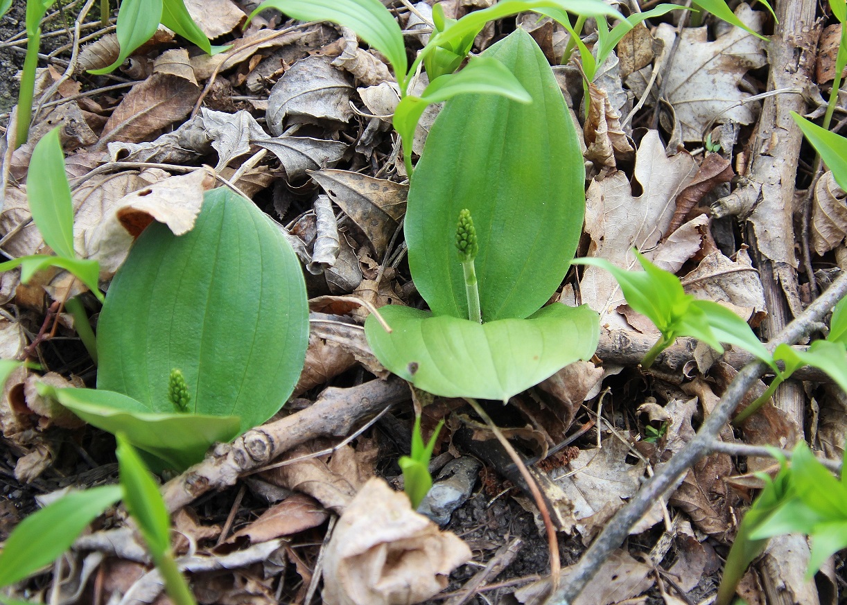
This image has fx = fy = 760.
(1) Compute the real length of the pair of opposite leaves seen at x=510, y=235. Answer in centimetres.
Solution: 14.5 centimeters
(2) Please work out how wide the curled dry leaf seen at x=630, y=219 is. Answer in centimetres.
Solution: 4.0 centimeters
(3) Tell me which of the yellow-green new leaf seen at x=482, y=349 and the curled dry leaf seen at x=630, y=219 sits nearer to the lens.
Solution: the yellow-green new leaf
